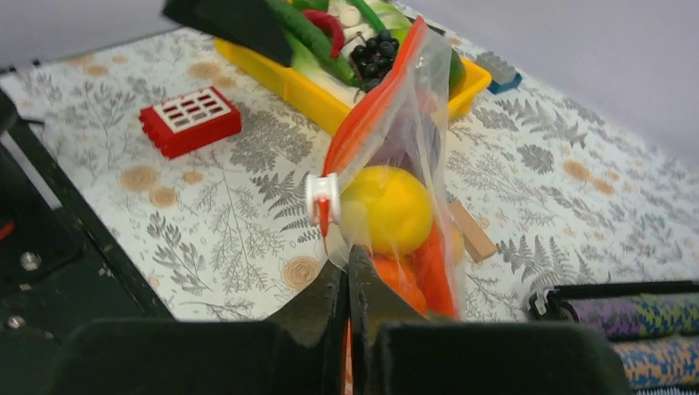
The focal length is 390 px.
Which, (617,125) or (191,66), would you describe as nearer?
(191,66)

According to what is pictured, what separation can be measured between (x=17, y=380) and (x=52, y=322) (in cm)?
4.5

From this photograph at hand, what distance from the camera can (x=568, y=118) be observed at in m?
0.639

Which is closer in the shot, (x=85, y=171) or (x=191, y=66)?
(x=85, y=171)

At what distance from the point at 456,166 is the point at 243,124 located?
0.288 metres

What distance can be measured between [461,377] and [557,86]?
79.7 centimetres

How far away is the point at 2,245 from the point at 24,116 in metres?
0.196

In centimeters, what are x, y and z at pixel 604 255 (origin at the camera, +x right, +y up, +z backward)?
(30.6, -7.0, -45.6)

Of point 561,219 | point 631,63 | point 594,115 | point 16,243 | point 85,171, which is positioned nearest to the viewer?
point 16,243

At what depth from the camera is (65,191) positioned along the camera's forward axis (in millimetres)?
402

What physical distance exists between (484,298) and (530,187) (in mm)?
199

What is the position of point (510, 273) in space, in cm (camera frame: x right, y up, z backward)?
(17.7, -8.4, -42.0)

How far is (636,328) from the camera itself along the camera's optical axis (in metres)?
0.351

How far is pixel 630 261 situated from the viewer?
457mm

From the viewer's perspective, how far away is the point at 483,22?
74.0cm

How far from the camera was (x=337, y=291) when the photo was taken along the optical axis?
0.324 ft

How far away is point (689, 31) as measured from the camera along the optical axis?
1.804 feet

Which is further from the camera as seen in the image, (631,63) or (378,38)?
(631,63)

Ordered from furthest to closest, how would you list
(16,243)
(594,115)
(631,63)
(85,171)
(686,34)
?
(594,115) → (631,63) → (686,34) → (85,171) → (16,243)

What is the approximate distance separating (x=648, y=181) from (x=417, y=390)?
692 mm

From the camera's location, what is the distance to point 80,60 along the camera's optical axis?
544mm

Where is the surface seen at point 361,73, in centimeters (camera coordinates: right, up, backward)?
(1.5, 16.2, -50.6)

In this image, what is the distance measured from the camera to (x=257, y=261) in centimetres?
38.3
